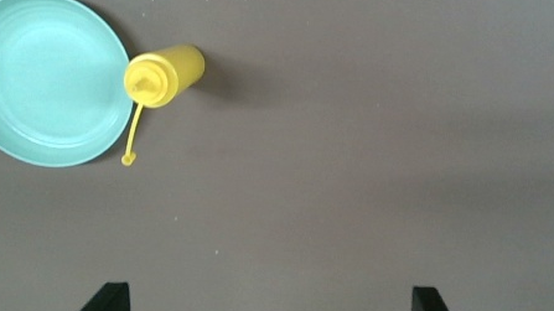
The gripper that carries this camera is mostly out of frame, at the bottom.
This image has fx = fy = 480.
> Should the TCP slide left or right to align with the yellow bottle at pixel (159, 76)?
In this image, the yellow bottle at pixel (159, 76) sits on the gripper's left.
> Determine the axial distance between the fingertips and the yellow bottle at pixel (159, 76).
Depth-wise, along the approach, the yellow bottle at pixel (159, 76) lies in front of the fingers by 10.0 in.
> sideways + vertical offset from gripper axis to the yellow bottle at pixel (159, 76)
To line the gripper up with the yellow bottle at pixel (159, 76) in its own frame, it should move 4.4 in to the left and 2.8 in up.
